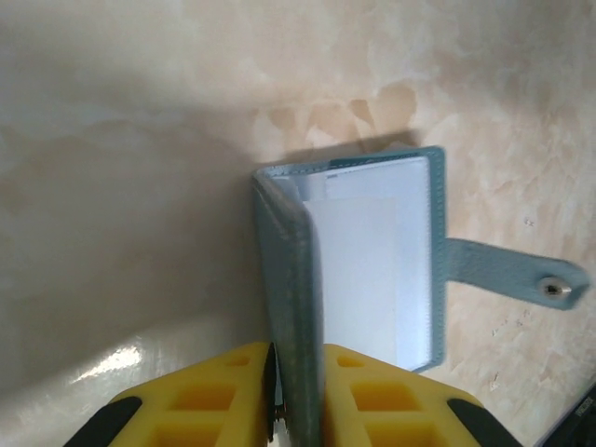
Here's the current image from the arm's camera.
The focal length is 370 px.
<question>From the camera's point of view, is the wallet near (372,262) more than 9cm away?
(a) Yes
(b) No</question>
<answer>(a) Yes</answer>
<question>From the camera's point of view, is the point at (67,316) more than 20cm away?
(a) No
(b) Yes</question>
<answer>(a) No</answer>
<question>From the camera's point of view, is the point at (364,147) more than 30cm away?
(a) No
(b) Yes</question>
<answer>(a) No</answer>
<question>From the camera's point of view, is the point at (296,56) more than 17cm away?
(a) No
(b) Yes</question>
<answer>(a) No</answer>
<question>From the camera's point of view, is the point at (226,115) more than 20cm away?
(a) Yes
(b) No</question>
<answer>(b) No</answer>
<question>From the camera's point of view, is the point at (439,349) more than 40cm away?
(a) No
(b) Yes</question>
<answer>(a) No</answer>
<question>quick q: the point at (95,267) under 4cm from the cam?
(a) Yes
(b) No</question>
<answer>(b) No</answer>
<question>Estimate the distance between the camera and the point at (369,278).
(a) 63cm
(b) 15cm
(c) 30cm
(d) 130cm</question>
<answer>(b) 15cm</answer>
